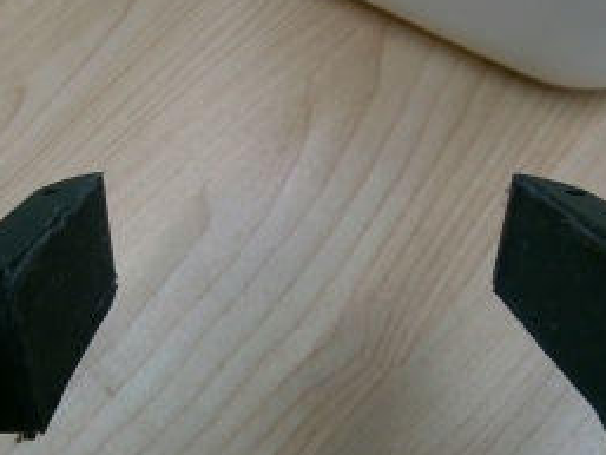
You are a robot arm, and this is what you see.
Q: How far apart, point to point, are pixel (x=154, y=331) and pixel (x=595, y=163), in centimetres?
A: 14.6 centimetres
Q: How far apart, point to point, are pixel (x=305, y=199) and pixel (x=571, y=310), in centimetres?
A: 9.6 centimetres
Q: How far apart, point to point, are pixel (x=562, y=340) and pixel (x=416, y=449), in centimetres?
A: 6.3 centimetres
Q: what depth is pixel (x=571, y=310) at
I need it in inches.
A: 3.3 inches
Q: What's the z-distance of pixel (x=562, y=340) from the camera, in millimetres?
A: 87 millimetres
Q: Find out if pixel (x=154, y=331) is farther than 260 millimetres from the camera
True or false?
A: false
